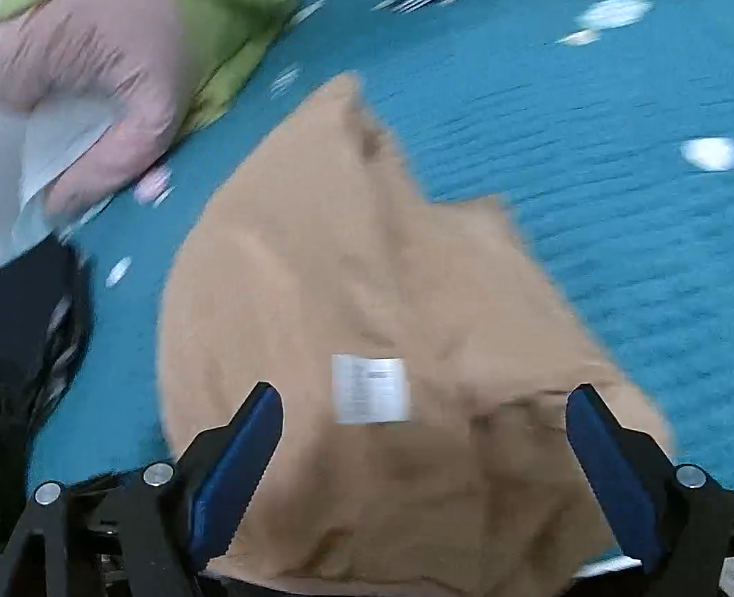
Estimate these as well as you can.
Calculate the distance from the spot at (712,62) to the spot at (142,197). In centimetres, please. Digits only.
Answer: 81.4
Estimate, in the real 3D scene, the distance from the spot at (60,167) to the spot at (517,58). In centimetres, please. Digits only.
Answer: 82.8
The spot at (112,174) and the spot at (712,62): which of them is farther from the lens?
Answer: spot at (112,174)
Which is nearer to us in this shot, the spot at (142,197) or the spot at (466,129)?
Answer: spot at (466,129)
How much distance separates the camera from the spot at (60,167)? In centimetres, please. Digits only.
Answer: 66.8
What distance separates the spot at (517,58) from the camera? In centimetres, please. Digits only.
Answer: 39.5
